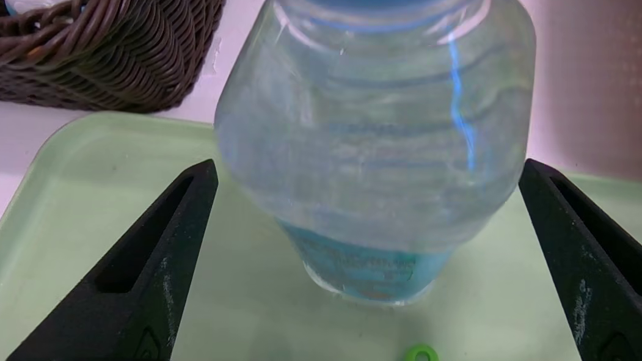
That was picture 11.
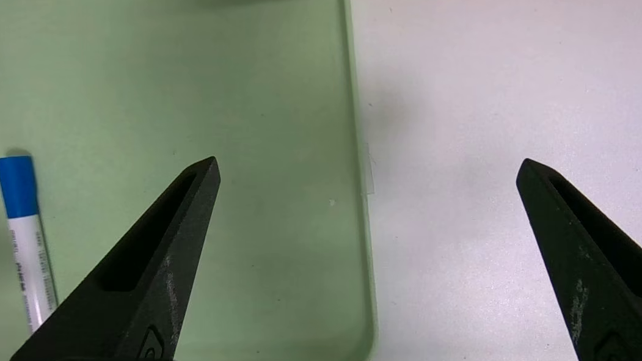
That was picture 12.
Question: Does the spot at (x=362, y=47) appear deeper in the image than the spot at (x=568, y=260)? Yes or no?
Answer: yes

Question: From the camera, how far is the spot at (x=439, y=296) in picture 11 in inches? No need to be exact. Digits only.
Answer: 7

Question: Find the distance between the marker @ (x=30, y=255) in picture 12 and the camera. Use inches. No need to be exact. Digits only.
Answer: 10

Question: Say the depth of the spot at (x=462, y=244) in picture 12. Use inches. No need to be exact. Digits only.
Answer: 9

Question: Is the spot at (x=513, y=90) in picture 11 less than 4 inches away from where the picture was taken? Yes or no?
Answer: no

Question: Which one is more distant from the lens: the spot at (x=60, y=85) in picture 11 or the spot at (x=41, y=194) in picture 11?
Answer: spot at (x=41, y=194) in picture 11

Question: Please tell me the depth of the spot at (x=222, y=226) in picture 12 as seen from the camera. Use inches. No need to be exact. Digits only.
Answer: 10

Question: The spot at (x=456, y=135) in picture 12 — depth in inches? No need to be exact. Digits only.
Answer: 9

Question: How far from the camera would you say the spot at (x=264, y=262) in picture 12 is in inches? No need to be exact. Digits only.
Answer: 10

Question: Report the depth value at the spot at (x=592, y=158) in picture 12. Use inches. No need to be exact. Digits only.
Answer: 9

